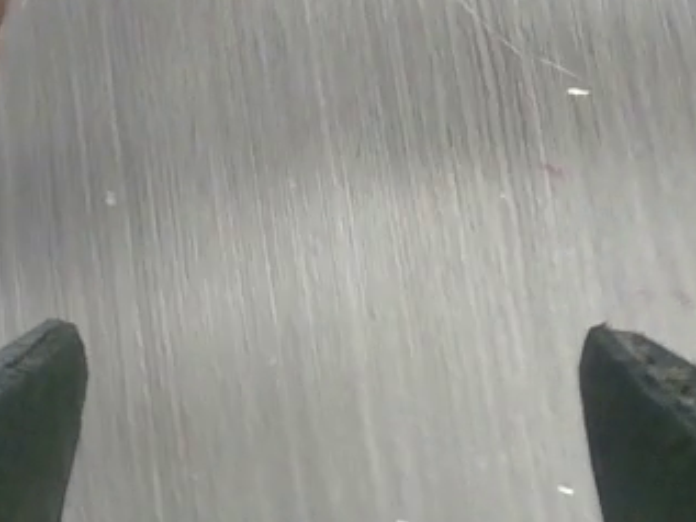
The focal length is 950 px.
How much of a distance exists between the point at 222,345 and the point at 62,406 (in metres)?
0.237

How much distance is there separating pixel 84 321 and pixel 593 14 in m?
0.243

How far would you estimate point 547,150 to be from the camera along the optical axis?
15.10 inches

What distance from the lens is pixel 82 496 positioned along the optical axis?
365mm

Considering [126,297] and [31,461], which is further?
[126,297]

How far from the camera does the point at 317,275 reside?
1.237ft

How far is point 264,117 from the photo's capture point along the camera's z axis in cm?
38.7

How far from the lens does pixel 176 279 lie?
0.378 meters

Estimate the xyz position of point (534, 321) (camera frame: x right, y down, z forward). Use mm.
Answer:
(74, 23, 373)

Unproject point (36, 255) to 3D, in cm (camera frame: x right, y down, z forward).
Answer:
(-12.4, -0.2, 38.0)

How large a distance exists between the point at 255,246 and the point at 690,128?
0.183m

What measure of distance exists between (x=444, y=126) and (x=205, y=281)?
0.378 feet

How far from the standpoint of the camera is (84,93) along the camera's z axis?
1.280 ft

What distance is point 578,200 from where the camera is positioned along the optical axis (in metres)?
0.380

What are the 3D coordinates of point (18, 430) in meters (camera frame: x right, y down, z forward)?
(-0.040, 0.021, 0.118)

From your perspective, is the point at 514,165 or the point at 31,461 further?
the point at 514,165

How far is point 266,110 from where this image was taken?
0.388 m

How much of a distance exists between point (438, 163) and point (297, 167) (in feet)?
0.186

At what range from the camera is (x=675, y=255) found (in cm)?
37.6

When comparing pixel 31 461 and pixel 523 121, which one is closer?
pixel 31 461

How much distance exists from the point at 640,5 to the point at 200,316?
0.223 m
